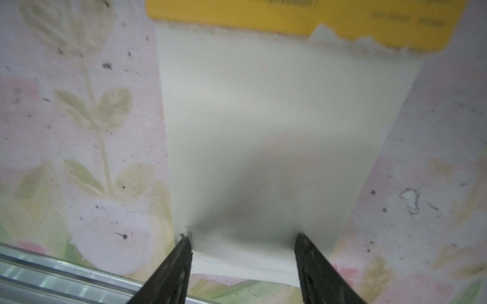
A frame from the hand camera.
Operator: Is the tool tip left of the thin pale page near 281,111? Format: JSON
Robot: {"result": true}
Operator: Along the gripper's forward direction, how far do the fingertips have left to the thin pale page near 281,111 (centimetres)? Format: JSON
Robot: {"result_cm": 1.3}
